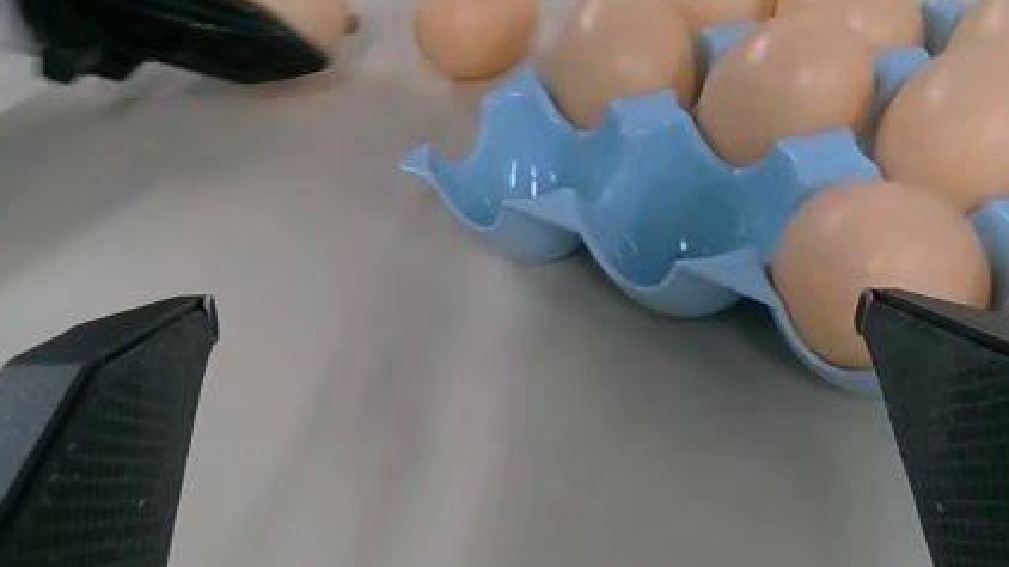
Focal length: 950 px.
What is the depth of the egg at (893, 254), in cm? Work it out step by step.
True span ~ 4.0 cm
Endpoints: (788, 308), (965, 218)
Span in the image = sqrt((965 - 788)**2 + (308 - 218)**2) = 199 px
Distance from the camera = focal length * true span / span in the image = 950 * 4.0 / 199 = 19.1 cm
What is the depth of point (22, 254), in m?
0.294
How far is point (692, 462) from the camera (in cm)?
19.8
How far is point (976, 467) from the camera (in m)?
0.081
